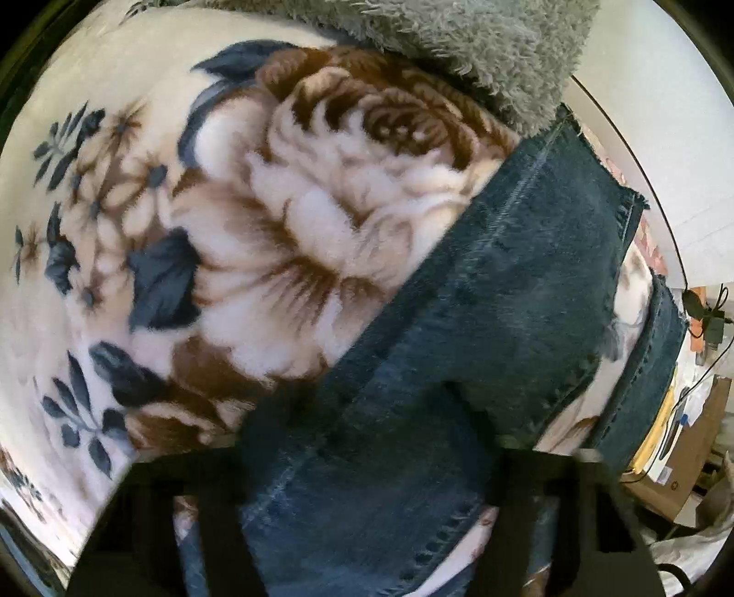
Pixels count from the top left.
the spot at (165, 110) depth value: 2.6 inches
